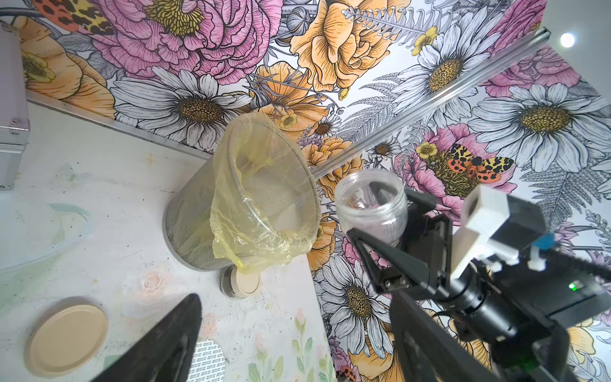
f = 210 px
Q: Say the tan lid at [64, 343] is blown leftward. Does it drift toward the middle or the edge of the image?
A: the edge
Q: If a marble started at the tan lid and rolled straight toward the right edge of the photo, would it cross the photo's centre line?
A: yes
